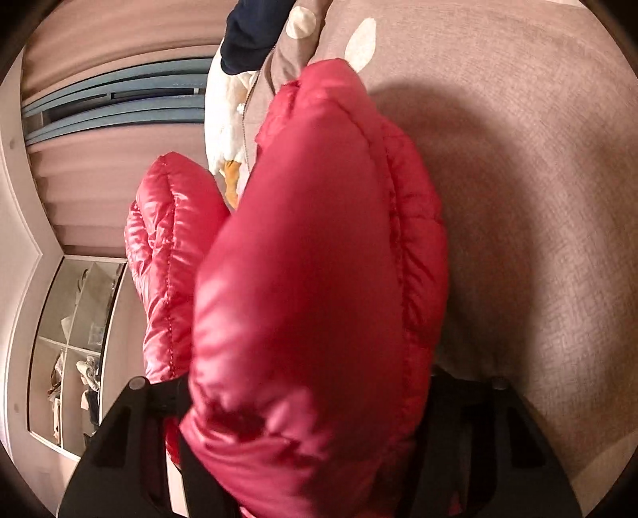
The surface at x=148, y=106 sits 0.801 m from the camera.
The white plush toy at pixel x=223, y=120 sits 0.507 m from the camera.
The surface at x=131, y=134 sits 0.878 m from the camera.
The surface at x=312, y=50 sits 0.277 m from the camera.
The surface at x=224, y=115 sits 0.498 m from the camera.
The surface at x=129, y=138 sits 0.891 m from the camera.
